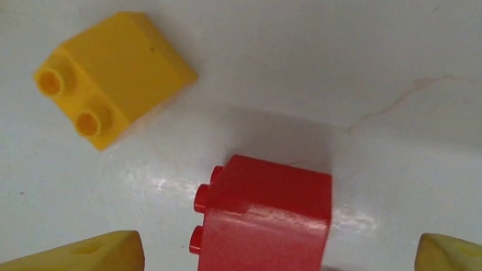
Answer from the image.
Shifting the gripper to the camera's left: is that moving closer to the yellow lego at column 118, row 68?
yes
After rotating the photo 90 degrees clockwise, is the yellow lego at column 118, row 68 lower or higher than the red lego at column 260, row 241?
higher
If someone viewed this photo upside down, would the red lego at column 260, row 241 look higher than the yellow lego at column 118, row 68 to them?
yes
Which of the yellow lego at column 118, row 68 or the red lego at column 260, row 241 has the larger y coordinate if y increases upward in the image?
the yellow lego
